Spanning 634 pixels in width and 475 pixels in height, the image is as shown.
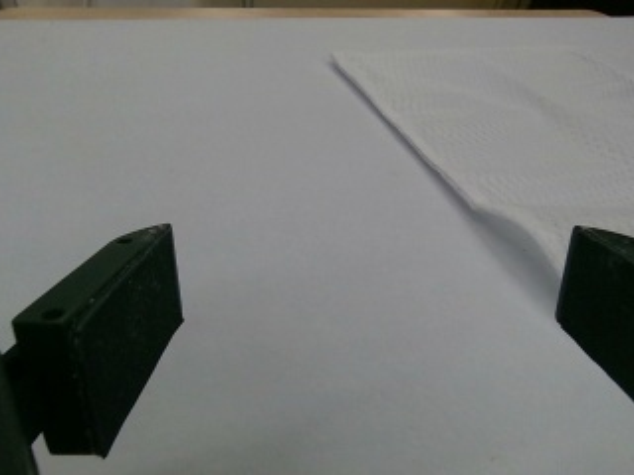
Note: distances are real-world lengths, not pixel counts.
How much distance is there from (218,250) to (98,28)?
0.972 ft

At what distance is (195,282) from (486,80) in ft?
1.03

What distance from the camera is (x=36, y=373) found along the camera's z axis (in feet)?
0.20

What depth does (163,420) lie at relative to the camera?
147mm

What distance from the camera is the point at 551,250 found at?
0.734ft

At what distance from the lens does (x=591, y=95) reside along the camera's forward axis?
371 millimetres

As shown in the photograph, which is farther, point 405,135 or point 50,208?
point 405,135

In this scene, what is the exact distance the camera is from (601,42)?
477 millimetres

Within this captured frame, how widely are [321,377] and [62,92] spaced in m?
0.27

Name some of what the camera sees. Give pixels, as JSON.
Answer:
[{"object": "mesh bag", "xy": [589, 139]}]

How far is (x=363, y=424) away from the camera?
151mm

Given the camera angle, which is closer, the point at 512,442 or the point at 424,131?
the point at 512,442

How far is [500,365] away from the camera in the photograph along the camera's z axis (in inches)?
6.80

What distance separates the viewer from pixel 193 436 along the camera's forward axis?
14.4cm

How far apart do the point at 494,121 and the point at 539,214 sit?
105mm

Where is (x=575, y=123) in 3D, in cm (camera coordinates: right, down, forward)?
(20.2, -8.9, 33.0)

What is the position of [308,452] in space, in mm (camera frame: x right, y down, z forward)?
(-3, 72, 143)

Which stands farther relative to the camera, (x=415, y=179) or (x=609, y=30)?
(x=609, y=30)
